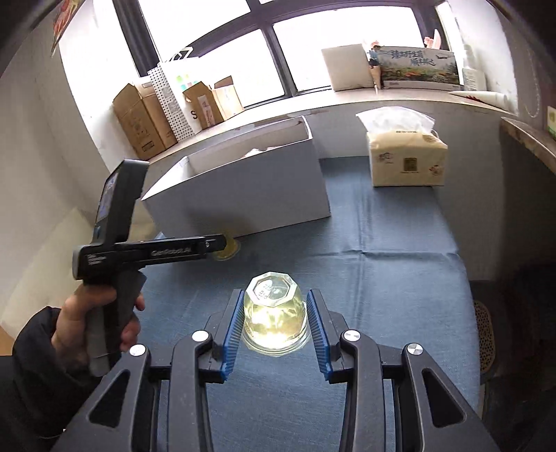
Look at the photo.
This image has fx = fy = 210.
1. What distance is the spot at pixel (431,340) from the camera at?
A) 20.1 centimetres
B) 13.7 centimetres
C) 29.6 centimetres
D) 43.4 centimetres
B
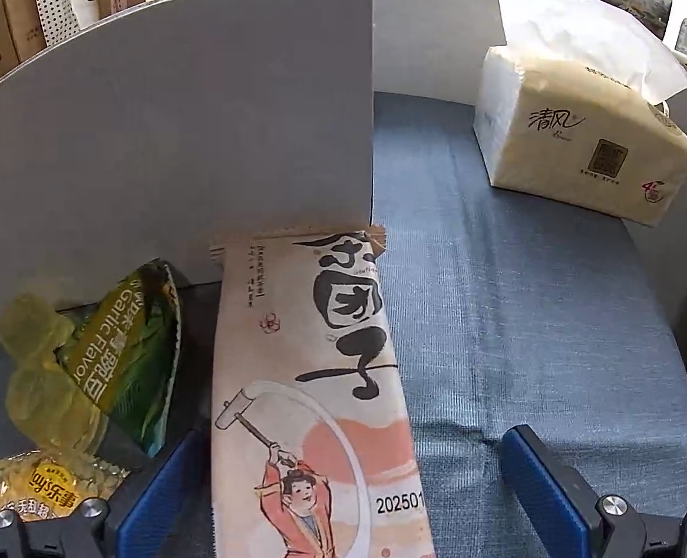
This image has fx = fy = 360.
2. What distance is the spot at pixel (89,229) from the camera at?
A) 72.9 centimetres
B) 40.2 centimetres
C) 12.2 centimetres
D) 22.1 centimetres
C
